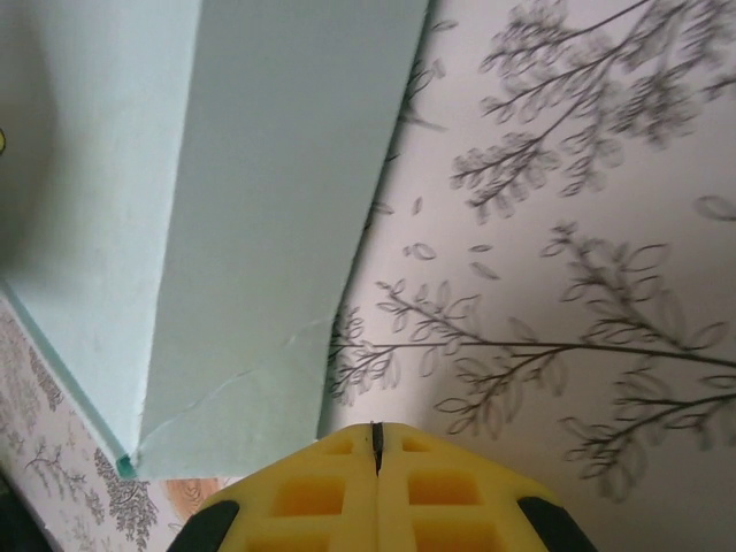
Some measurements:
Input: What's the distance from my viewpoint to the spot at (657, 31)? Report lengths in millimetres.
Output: 67
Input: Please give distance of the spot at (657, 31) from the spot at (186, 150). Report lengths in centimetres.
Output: 7.6
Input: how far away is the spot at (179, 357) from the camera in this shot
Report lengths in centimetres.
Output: 9.0
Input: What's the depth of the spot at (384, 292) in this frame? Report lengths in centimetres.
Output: 10.3
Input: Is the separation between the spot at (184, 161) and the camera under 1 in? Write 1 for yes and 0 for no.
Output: 0
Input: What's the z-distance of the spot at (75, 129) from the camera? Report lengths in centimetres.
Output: 9.8
